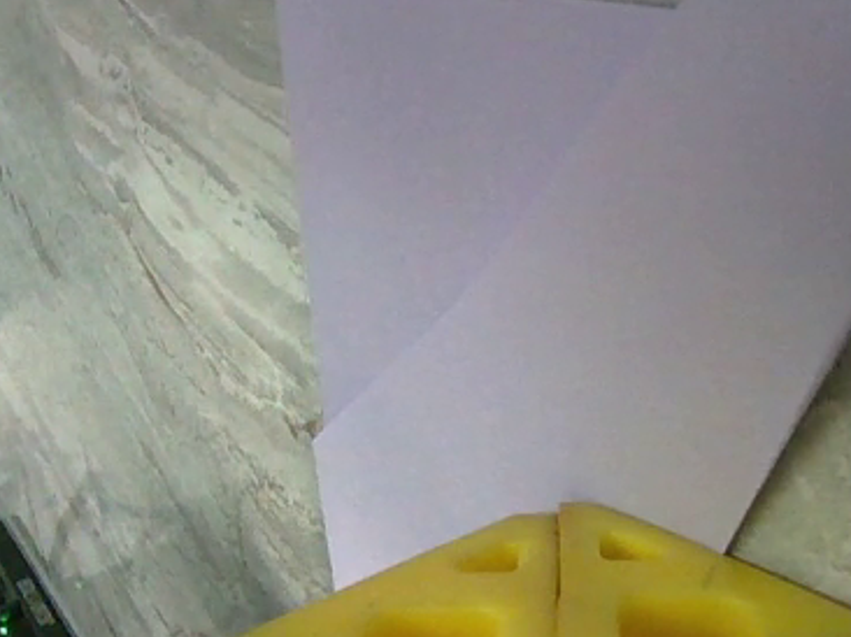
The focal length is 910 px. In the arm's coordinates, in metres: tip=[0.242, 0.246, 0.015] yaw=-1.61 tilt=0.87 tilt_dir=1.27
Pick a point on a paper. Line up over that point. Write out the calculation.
Paper: pixel (605, 231)
Where the gripper would land: (579, 543)
Error right in the picture ≈ 0.006 m
Error up in the picture ≈ 0.036 m
Picture right, in the arm's axes = (cos(yaw), sin(yaw)) = (cos(-1.61), sin(-1.61)) = (-0.039, -0.999)
Picture up, in the arm's axes = (-sin(yaw), cos(yaw)) = (0.999, -0.039)
Move = error right × picture right + error up × picture up = 0.006 × (-0.039, -0.999) + 0.036 × (0.999, -0.039) = (0.036, -0.007) m
Goal = tip + move = (0.242, 0.246) + (0.036, -0.007) = (0.278, 0.239) m
Distance to move = √(0.036² + (-0.007)²) = 0.037 m
Lined up already (within 0.02 m)? 0.037 ≥ 0.02, so no
